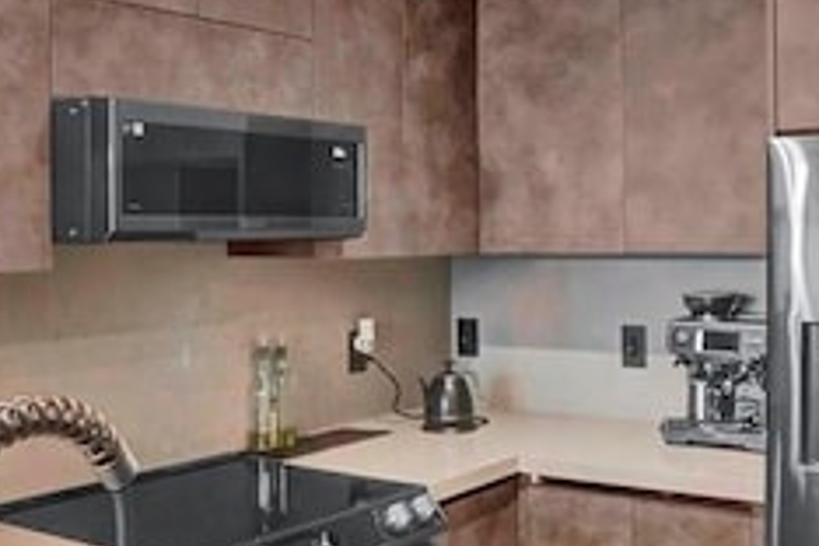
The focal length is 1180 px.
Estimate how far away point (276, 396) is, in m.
3.13
